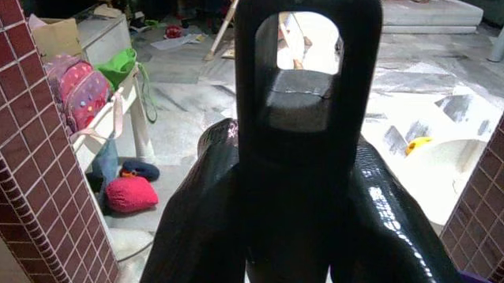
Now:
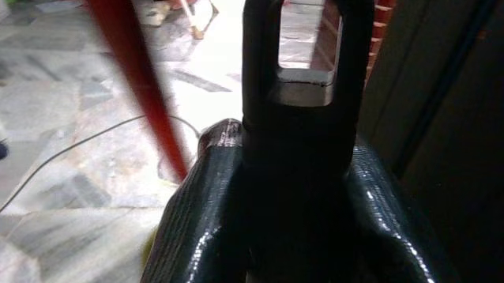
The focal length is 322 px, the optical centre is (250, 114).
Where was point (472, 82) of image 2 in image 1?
out of view
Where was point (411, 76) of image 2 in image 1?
out of view
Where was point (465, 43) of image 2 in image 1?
out of view
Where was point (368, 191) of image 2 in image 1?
on the gripper
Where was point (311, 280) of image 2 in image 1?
on the gripper
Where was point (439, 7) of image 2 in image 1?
out of view
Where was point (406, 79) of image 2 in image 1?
out of view
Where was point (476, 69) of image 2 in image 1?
out of view
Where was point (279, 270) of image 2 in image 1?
on the gripper
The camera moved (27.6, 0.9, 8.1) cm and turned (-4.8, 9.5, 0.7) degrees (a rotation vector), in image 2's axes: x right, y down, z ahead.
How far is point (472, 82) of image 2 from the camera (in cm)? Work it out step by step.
Match in image 1: out of view, so can't triangulate
Depth ≈ 38.7 cm
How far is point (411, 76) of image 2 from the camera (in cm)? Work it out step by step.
Match in image 1: out of view, so can't triangulate
Depth ≈ 41.5 cm
